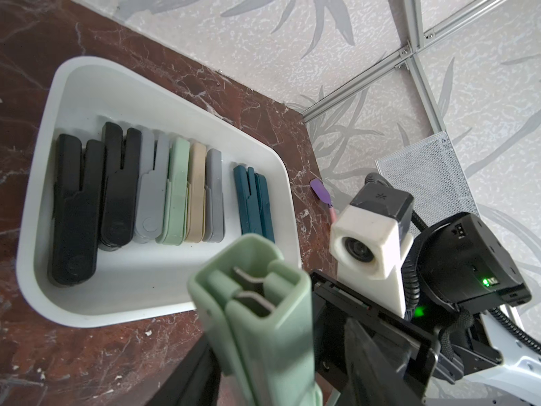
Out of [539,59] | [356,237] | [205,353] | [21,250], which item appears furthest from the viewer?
[539,59]

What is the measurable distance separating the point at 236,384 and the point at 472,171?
0.77m

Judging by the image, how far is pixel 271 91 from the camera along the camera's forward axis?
685mm

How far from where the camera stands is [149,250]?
0.30m

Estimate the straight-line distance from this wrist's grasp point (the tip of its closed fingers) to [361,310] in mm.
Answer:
85

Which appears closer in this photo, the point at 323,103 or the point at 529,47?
the point at 529,47

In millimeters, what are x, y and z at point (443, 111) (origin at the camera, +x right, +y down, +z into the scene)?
(495, -245, 617)

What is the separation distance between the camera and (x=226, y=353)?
2.76 inches

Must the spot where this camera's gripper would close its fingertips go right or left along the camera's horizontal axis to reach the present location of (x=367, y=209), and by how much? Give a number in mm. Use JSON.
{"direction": "right", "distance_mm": 50}

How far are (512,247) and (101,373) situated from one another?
0.85m

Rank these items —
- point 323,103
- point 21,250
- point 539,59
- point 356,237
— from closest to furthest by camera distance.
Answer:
point 356,237, point 21,250, point 539,59, point 323,103

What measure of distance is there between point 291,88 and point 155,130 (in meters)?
0.49

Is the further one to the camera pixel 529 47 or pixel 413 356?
pixel 529 47

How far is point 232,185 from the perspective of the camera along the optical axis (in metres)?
0.44

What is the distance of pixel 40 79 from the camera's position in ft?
0.88

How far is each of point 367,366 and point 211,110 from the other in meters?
0.47

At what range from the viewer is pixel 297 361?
72mm

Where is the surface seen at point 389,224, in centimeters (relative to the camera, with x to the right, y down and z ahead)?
(6.2, 1.0, 11.5)

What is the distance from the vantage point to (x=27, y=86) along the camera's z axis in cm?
25.7

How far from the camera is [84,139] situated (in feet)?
0.89

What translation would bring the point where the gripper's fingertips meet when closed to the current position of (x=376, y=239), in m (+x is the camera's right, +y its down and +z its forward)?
(0.049, -0.032, 0.018)

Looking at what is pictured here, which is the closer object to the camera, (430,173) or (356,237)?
(356,237)

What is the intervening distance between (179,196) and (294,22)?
43.0cm

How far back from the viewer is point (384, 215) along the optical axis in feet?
0.39

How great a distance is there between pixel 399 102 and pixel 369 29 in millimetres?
230

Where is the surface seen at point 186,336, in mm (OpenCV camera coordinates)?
(-108, 162, 304)

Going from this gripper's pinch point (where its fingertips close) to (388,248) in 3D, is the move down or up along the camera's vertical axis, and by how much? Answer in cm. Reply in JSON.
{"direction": "up", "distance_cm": 2.8}
